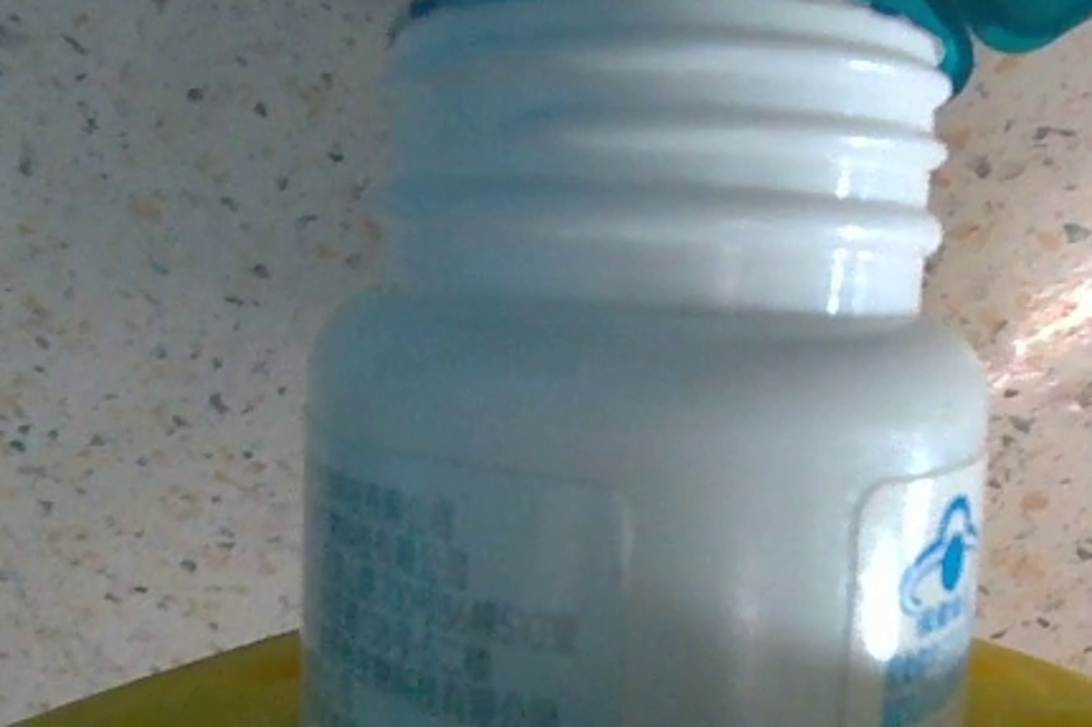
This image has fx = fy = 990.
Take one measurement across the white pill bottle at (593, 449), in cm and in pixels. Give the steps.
Actual size ≈ 3.9 cm
Endpoints: (311, 443), (982, 458)
Size in the image = √((982 - 311)² + (458 - 443)²) = 671 px
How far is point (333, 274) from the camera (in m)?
0.125
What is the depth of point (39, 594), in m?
0.171
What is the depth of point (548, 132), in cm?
4.9
